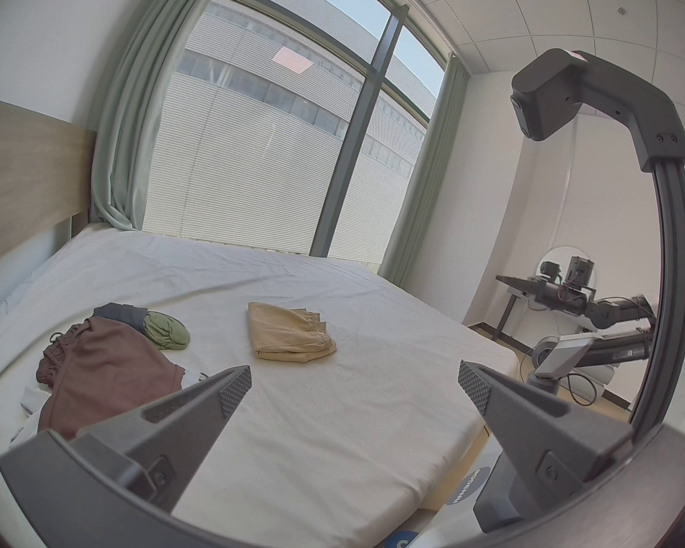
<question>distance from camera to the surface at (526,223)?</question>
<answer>202 cm</answer>
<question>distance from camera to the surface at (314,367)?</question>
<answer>58 cm</answer>
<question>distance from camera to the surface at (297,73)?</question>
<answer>121 cm</answer>
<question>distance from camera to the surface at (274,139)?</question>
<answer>135 cm</answer>
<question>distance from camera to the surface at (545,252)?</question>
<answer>187 cm</answer>
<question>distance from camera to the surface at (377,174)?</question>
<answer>187 cm</answer>
